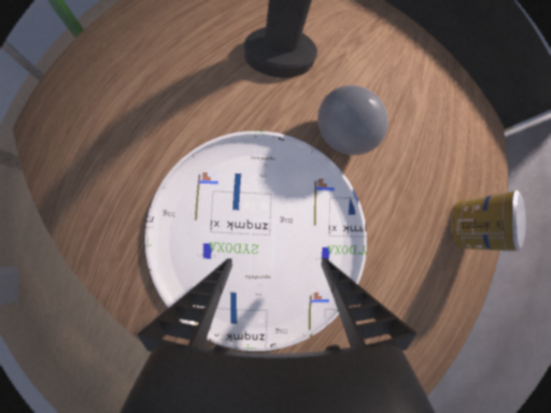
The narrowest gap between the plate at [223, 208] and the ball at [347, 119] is 10 mm.
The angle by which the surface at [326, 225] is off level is 0 degrees.
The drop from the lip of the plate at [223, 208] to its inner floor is 12 mm.
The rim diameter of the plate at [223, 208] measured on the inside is 197 mm.
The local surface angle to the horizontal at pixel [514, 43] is 90 degrees.
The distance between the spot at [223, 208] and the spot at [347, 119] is 126 mm.
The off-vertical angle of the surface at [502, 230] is 0 degrees.
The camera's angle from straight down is 8 degrees.
